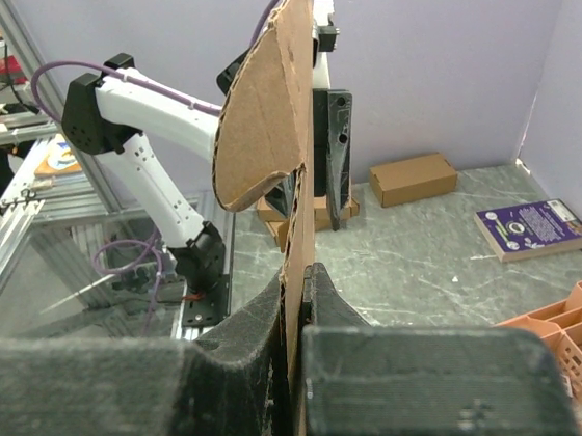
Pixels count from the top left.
Given the location of the cardboard at pixel (421, 178), what camera-frame translation (left/right, up/down, forward/back) would bring the purple book at pixel (544, 227) to it? I need it in m. Positive means left and down and forward. Answer in JSON. Answer: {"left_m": 0.231, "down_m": -0.111, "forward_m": 0.095}
Is the cardboard at pixel (421, 178) more than 0.2 metres wide? Answer in JSON. Answer: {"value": false}
